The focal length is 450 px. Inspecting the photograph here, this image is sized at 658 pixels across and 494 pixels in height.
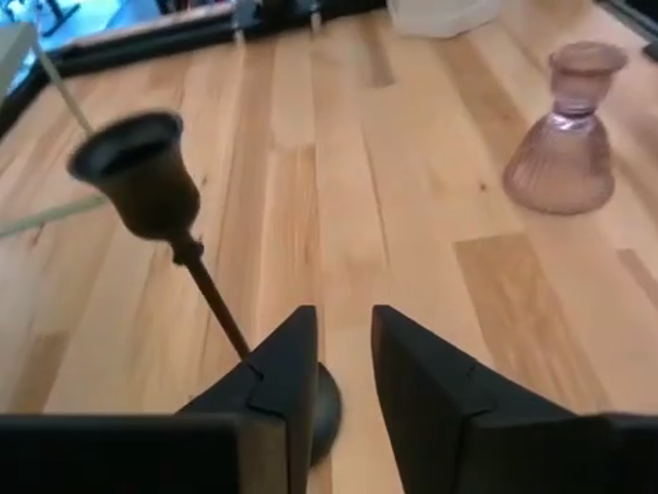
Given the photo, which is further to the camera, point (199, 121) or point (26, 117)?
point (26, 117)

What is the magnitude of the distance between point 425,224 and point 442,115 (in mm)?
144

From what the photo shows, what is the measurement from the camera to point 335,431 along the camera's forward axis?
0.762 ft

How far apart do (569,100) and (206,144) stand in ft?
1.079

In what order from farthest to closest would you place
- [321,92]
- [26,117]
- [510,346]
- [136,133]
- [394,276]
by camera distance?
[26,117], [321,92], [394,276], [510,346], [136,133]

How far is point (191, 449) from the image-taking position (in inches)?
1.33

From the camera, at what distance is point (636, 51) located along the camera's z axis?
43.6cm

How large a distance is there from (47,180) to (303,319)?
1.589 ft

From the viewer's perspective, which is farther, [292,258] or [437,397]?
[292,258]

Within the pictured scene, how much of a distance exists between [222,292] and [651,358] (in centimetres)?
25.5

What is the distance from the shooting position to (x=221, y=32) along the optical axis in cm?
64.0

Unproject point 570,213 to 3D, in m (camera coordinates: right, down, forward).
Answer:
(0.165, -0.023, 0.311)

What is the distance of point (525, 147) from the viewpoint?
324 millimetres

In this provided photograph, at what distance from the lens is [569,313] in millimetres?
259

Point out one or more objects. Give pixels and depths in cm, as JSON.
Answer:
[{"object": "black holder", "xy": [161, 225], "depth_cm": 13.1}]

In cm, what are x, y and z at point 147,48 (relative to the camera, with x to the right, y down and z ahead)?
(-27.3, -29.7, 65.1)

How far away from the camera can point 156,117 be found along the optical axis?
12.4 cm

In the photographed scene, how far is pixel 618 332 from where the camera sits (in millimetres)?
247
